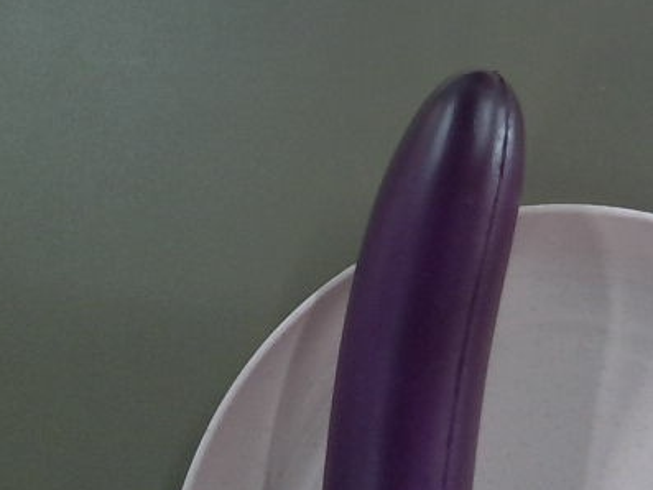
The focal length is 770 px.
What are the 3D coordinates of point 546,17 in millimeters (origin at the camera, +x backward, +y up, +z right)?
(-275, 84, 81)

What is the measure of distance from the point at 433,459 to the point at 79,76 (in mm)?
217

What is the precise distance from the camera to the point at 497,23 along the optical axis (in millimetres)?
279

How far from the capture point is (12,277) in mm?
304

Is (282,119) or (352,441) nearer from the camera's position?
(352,441)

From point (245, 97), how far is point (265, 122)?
0.01 metres

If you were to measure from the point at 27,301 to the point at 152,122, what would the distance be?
8.2 centimetres

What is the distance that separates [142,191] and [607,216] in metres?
0.17

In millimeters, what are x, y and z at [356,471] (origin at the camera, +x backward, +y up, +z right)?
(-194, -57, 8)

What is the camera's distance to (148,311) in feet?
0.94

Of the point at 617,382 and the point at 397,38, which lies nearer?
the point at 617,382

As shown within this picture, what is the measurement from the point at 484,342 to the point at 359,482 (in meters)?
0.05

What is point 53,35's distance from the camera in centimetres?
32.7

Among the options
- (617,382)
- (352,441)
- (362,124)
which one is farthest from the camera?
(362,124)

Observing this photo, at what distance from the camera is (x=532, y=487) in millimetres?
233

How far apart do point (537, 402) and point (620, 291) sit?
0.143 ft

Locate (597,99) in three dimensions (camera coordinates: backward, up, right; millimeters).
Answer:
(-263, 52, 96)

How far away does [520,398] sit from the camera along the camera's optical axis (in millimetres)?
240

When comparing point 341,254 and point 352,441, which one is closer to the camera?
point 352,441

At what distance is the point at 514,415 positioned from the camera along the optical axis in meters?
0.24

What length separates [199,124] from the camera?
30.0cm

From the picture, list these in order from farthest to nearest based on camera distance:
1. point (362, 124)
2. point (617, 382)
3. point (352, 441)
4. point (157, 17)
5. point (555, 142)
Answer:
point (157, 17), point (362, 124), point (555, 142), point (617, 382), point (352, 441)

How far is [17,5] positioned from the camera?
335mm
